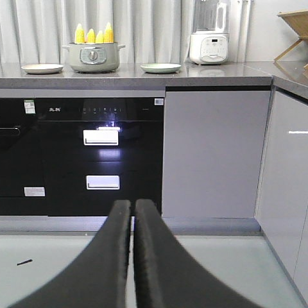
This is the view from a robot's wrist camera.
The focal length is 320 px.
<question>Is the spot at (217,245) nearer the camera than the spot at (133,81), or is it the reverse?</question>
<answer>spot at (133,81)</answer>
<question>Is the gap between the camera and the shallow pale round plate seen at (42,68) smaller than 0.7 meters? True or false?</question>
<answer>False.</answer>
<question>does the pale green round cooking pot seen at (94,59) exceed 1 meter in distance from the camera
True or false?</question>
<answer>True.</answer>
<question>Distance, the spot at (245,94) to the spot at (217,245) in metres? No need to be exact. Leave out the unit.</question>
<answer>0.7</answer>
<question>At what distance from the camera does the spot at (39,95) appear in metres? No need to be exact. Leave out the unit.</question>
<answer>1.4</answer>
